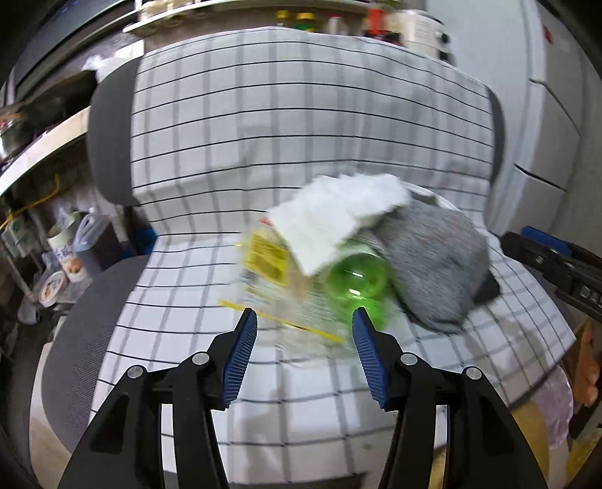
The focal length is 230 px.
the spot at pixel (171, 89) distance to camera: 22.6 cm
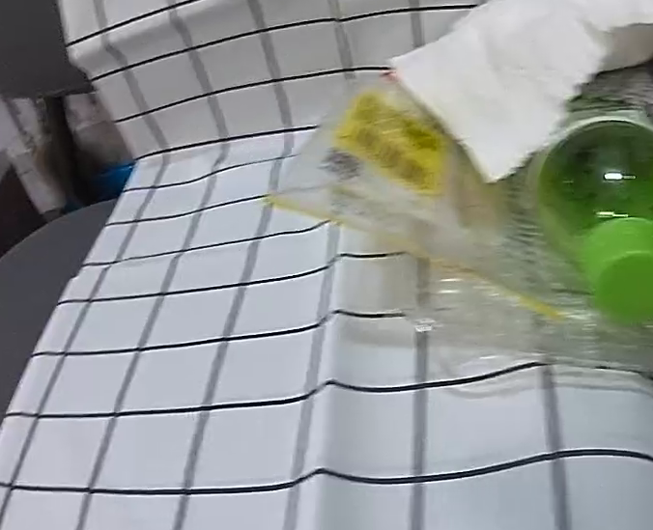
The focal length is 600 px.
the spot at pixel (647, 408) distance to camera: 18.1 cm
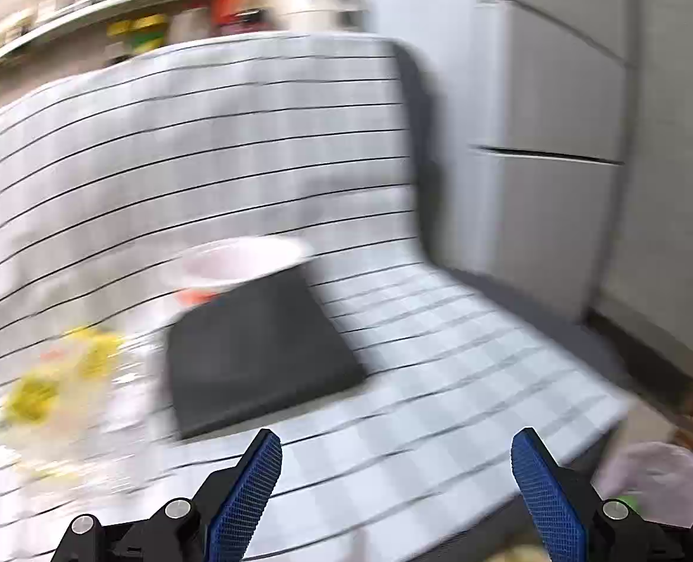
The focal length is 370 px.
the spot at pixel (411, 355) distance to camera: 31.7 cm
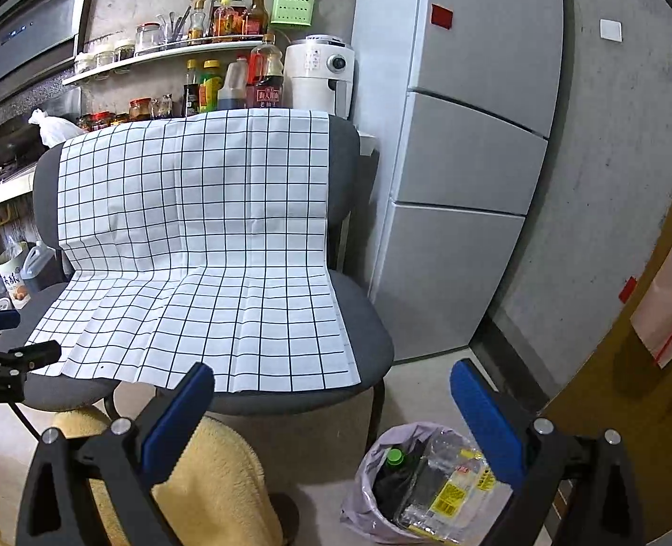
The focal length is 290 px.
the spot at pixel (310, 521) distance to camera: 54.6 cm
